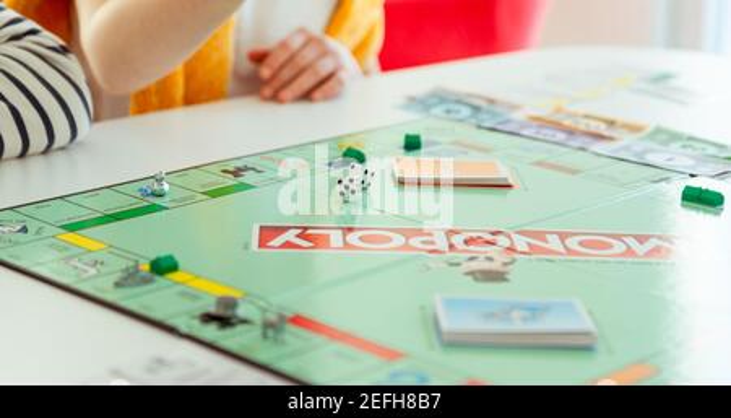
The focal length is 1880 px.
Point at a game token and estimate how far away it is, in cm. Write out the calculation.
Pixel: (224, 313)
Opposite edges: (200, 316), (247, 319)
Span in pixels = √((247 - 200)² + (319 - 316)²) = 47 px
Physical span ≈ 2.7 cm
Depth = focal length · physical span / span in pixels = 1880 · 2.7 / 47 = 108.0 cm
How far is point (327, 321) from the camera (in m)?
1.093
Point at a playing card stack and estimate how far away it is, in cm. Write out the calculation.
Pixel: (514, 322)
Opposite edges: (437, 317), (595, 329)
Span in pixels = √((595 - 437)² + (329 - 317)²) = 158 px
Physical span ≈ 9.0 cm
Depth = focal length · physical span / span in pixels = 1880 · 9.0 / 158 = 107.1 cm
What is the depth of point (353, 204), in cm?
132.9
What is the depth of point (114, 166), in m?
1.451
